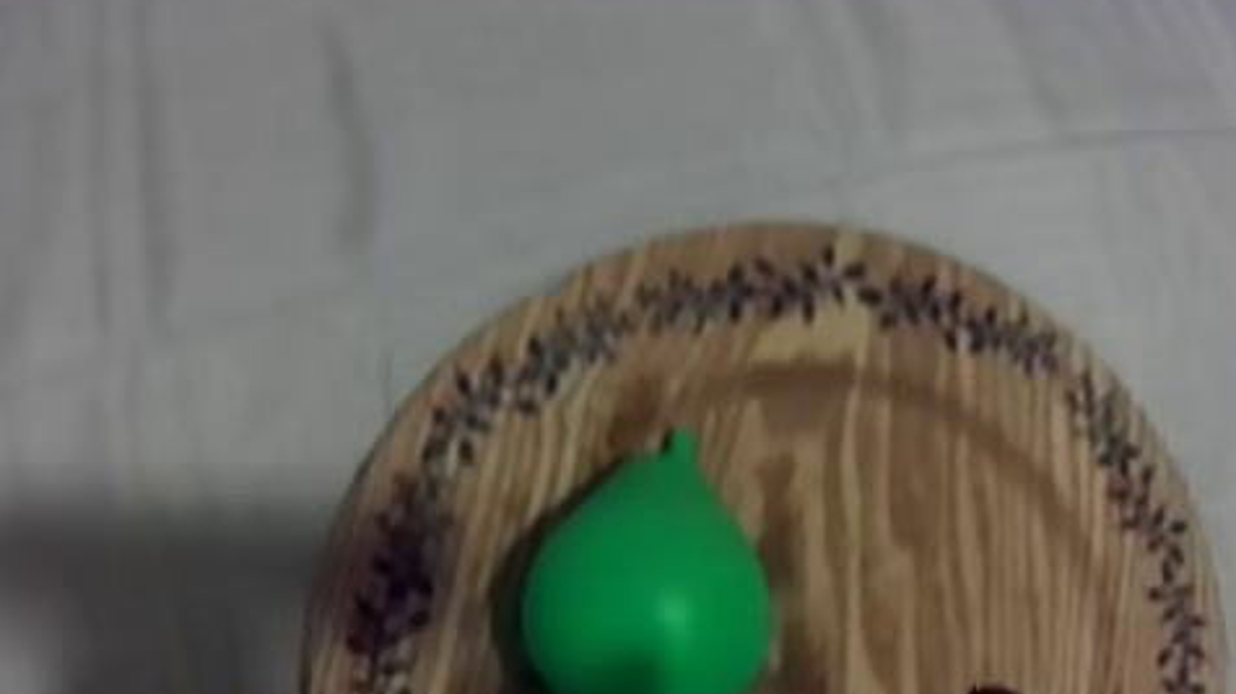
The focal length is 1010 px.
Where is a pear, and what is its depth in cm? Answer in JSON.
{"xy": [642, 596], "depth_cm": 29.0}
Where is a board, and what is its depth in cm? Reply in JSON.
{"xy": [949, 484], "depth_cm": 34.6}
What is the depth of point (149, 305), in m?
0.340
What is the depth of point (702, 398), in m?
0.345
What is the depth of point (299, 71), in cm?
36.7
